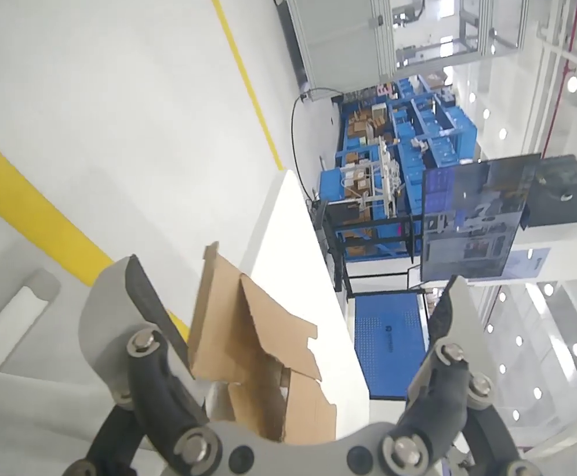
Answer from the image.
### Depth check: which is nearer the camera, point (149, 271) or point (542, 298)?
point (149, 271)

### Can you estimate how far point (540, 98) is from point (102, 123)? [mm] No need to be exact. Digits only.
6616

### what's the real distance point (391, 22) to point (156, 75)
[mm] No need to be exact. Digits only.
2351

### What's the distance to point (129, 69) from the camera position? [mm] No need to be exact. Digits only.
924

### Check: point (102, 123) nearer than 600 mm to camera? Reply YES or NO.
NO

